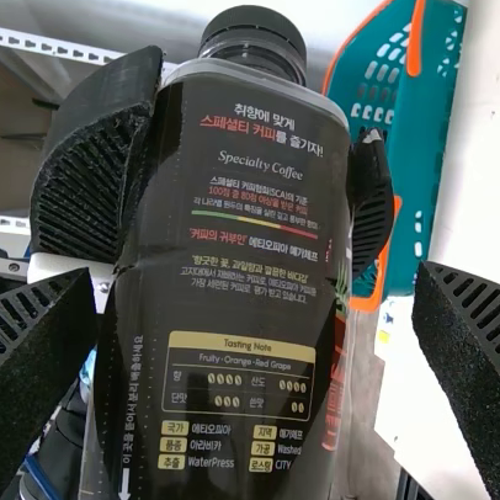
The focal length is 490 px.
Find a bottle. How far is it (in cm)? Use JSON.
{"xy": [209, 445], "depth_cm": 9.2}
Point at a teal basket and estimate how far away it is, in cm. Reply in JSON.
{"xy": [368, 81], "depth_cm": 73.7}
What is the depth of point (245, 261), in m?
0.11
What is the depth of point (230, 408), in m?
0.10
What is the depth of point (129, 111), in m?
0.12
